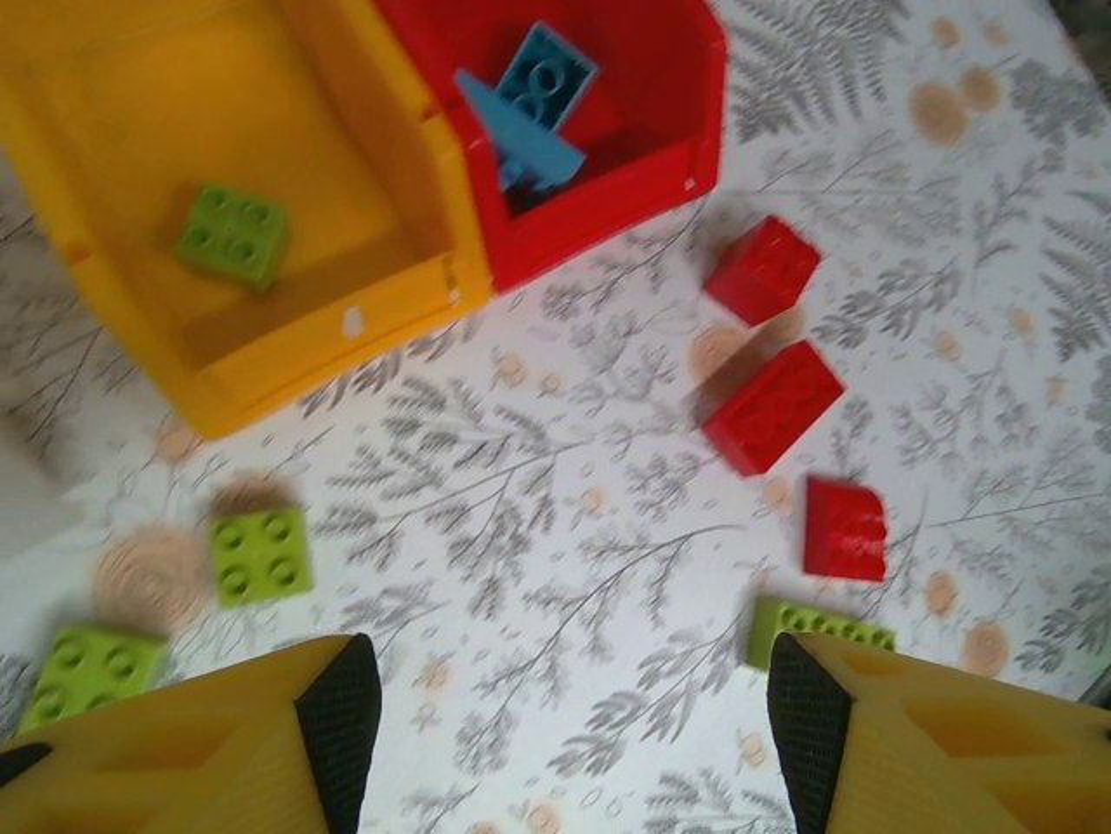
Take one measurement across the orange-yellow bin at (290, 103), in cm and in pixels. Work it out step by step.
Real size ≈ 12.0 cm
Edge pixels: (56, 246), (411, 66)
Size in pixels = √((411 − 56)² + (246 − 66)²) = 398 px
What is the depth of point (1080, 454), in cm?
38.4
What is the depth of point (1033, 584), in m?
0.36
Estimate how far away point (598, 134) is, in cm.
32.5
